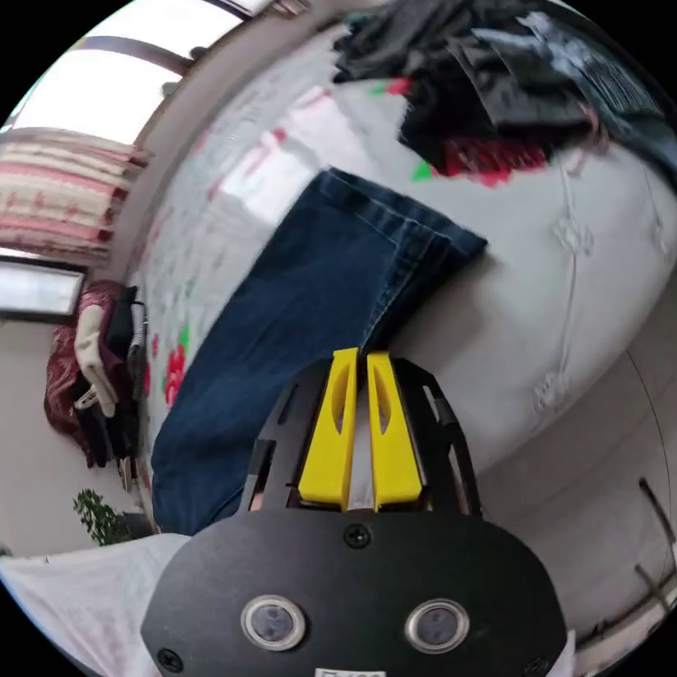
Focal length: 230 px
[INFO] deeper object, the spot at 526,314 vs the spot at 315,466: the spot at 526,314
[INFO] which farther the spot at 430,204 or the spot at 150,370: the spot at 150,370
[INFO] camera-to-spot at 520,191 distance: 12.7 cm
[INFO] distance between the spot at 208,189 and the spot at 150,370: 57.0 cm
